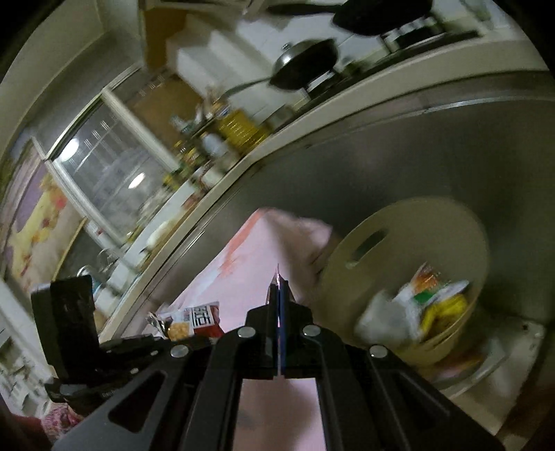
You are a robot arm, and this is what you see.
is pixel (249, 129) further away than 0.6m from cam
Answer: Yes.
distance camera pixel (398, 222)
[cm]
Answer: 29cm from the camera.
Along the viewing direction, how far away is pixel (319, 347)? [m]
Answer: Pixel (319, 347) sits about 0.07m away.
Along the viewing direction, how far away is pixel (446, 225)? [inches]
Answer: Roughly 8in.
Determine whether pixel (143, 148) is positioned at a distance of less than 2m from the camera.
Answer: Yes.
